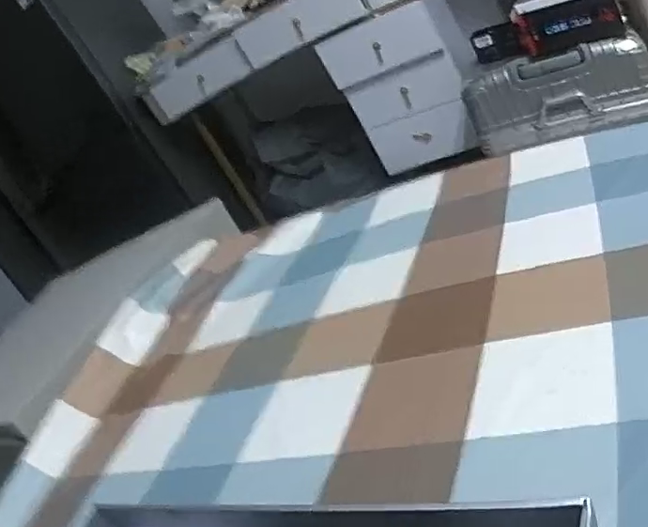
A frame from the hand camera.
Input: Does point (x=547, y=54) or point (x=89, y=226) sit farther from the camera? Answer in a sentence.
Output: It would be point (x=89, y=226).
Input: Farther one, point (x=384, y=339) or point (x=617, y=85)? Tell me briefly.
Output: Point (x=617, y=85), I'd say.
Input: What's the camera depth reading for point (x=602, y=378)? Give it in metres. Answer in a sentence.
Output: I'd say 0.22m.
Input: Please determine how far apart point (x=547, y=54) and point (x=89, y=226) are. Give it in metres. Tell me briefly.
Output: Close to 1.78m.
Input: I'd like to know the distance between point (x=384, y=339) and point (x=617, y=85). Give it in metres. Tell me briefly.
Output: ~1.15m
